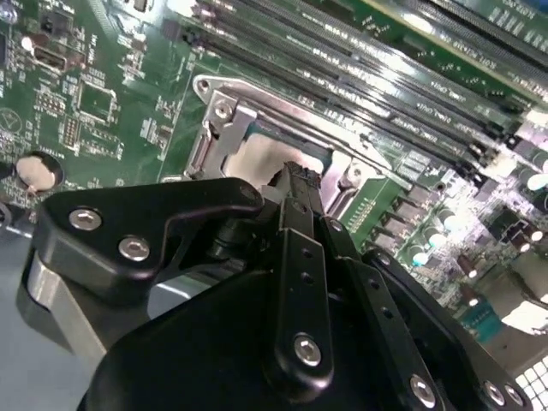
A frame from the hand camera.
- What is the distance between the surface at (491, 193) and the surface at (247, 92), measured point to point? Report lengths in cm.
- I'd say 12.0 centimetres.
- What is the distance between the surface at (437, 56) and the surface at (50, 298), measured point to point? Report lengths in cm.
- I'd say 15.7 centimetres.
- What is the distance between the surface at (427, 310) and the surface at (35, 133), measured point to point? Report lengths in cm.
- I'd say 19.3 centimetres.
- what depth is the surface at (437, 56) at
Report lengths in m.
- Roughly 0.140 metres.
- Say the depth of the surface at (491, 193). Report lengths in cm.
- Depth: 15.3 centimetres.
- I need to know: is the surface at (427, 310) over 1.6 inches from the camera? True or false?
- True.
